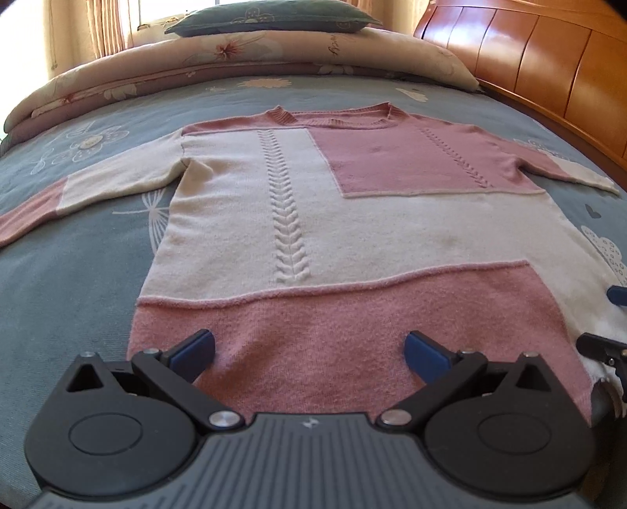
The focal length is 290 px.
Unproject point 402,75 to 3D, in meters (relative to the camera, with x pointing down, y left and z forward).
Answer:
(-0.680, -0.332, 0.852)

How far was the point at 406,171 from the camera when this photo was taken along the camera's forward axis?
292 millimetres

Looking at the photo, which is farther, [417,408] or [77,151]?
[77,151]

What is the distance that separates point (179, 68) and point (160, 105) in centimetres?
29.8

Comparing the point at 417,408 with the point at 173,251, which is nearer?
the point at 417,408

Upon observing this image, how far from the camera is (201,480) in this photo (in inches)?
1.49

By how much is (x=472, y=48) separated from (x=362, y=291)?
1405 mm

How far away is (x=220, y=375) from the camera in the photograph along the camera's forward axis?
0.14 meters

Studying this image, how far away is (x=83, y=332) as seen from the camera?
0.484ft

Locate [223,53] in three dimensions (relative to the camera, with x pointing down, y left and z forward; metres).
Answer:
(-0.643, 0.263, 0.691)

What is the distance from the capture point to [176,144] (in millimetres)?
325

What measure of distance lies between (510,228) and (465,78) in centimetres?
97.7

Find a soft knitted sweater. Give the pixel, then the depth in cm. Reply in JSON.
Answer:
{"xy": [353, 235], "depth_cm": 21.3}

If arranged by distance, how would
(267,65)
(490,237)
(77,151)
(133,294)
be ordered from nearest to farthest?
(133,294) < (490,237) < (77,151) < (267,65)

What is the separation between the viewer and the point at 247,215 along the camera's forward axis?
226 mm

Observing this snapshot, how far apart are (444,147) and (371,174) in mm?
164

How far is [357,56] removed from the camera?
2.496ft

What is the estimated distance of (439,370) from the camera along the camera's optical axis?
0.351 ft
